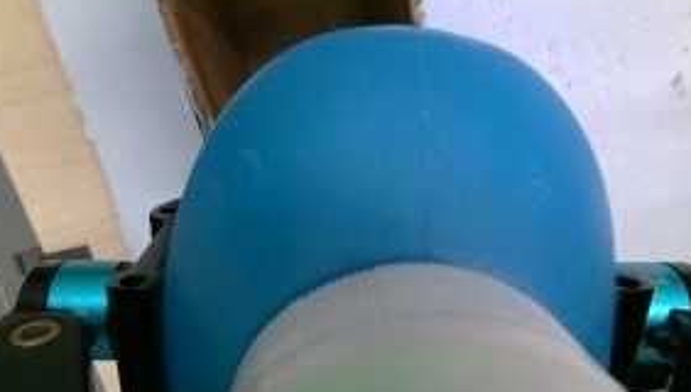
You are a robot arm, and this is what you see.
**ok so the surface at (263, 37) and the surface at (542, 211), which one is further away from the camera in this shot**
surface at (263, 37)

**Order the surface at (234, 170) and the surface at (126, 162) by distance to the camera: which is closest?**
surface at (234, 170)

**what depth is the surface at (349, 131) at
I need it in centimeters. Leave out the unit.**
8.4

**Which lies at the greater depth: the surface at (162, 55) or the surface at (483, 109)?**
surface at (162, 55)

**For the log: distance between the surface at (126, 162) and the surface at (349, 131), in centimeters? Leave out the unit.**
34.8

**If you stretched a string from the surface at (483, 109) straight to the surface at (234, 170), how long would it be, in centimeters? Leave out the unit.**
4.2

